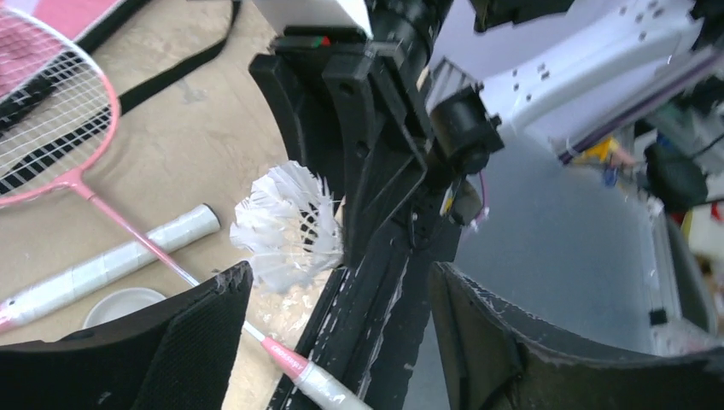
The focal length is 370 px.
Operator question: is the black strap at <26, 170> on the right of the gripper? No
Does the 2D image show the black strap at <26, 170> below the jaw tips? No
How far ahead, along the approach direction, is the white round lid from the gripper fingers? About 2.8 inches
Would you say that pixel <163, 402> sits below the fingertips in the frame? Yes
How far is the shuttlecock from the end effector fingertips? About 2.7 inches
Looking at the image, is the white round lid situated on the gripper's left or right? Left
